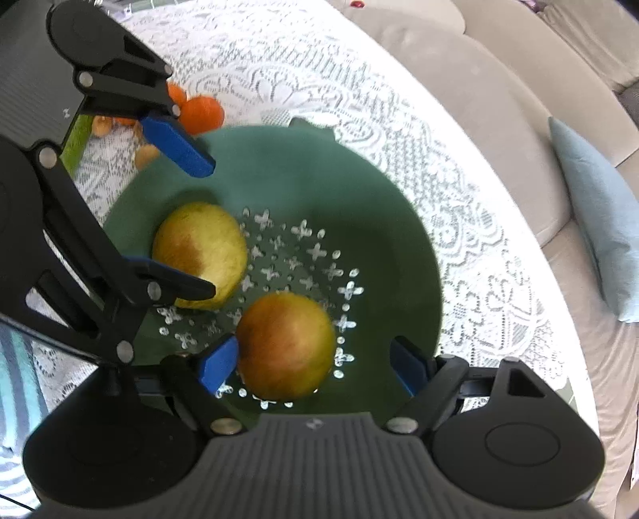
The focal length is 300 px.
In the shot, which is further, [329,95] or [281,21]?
[281,21]

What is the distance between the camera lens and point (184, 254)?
16.1 centimetres

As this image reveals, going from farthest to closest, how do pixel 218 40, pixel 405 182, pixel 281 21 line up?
1. pixel 281 21
2. pixel 218 40
3. pixel 405 182

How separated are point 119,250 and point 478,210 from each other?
36.6 cm

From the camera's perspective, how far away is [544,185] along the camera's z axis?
422 millimetres

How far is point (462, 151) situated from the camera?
36.6 centimetres

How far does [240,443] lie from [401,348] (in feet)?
0.293

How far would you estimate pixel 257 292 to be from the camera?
0.727 feet

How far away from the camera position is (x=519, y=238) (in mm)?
335

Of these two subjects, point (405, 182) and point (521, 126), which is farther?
point (521, 126)

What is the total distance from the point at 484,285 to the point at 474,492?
29.7 centimetres

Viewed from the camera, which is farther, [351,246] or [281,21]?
[281,21]

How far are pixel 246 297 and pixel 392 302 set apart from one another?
0.345 ft

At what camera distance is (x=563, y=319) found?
0.314 meters

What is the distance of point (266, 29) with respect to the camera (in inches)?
14.65

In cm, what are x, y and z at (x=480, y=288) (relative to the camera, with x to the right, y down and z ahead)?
(17.6, 2.1, 28.4)

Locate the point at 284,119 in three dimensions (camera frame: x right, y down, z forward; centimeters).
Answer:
(-3.3, -16.0, 29.3)

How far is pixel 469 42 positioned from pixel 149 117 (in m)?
0.996

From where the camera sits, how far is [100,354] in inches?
2.72

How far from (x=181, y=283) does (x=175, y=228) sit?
6.2cm

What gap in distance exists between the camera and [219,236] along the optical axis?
171 mm

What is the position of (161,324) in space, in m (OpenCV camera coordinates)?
(-0.110, 0.039, 0.191)

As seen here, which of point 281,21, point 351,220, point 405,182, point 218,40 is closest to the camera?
point 351,220
